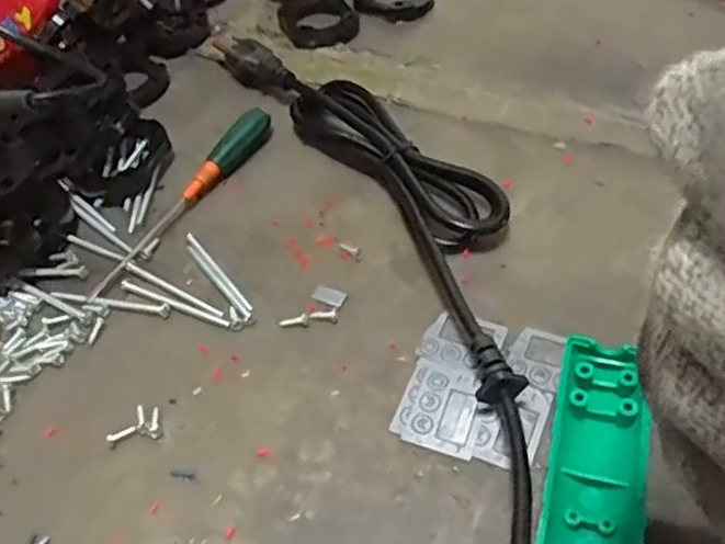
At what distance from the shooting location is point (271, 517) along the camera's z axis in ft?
0.894

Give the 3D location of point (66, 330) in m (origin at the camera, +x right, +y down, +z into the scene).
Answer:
(-0.140, 0.028, 0.335)

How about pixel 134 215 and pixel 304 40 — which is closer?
pixel 134 215

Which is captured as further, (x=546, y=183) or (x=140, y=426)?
(x=546, y=183)

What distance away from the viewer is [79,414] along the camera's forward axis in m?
0.308

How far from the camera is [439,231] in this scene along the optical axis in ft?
1.145

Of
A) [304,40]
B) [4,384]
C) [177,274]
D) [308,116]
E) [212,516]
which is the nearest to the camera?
[212,516]

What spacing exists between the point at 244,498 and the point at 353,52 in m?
0.312

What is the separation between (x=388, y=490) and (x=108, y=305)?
0.540ft

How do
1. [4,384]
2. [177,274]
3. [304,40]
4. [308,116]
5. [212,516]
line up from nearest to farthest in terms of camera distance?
[212,516] < [4,384] < [177,274] < [308,116] < [304,40]

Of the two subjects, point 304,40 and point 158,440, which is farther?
point 304,40

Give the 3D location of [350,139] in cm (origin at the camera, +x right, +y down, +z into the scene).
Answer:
(-0.7, -7.3, 39.4)

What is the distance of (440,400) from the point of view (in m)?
0.298

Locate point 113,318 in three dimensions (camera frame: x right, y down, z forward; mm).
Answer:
(-119, 22, 340)

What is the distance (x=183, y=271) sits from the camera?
1.166 feet

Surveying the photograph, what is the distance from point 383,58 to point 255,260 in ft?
0.612

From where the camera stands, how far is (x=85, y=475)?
0.948 ft

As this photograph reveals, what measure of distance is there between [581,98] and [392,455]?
25.7 centimetres

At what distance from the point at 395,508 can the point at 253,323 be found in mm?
111

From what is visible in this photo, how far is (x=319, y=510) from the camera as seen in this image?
27.3 centimetres

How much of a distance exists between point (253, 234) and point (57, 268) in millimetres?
100

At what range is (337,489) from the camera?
0.910ft

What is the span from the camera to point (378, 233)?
1.200 feet
